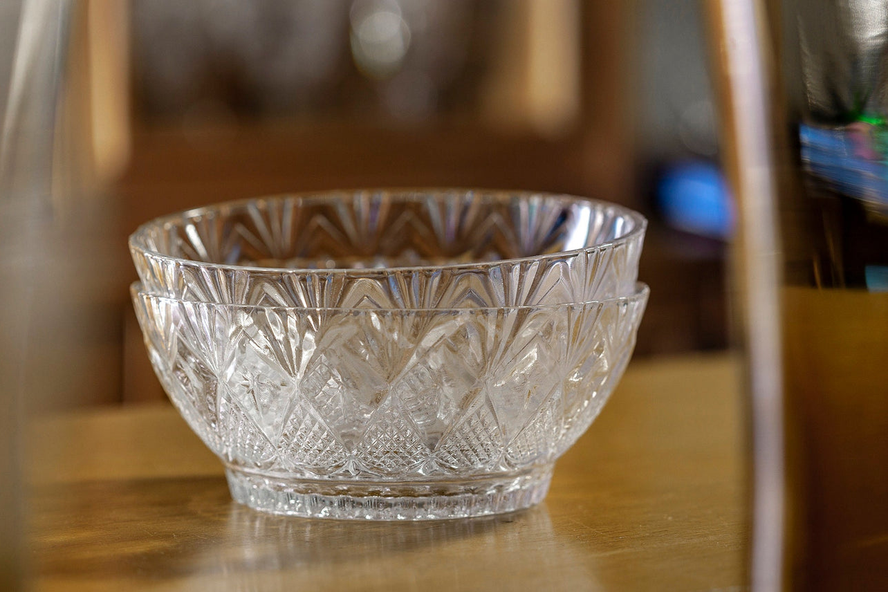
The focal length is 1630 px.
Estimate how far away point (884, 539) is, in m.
0.344
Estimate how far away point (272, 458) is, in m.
0.405
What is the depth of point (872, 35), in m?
0.342
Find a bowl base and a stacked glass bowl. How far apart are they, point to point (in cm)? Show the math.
Bowl base: at (391, 495), depth ≈ 40.5 cm
Stacked glass bowl: at (389, 342), depth ≈ 38.3 cm
Gap across the image ≈ 3.8 cm
Depth gap = 40.5 - 38.3 = 2.2 cm
Total distance = sqrt(gap across the image^2 + depth gap^2) = sqrt(3.8^2 + 2.2^2) = 4.4 cm
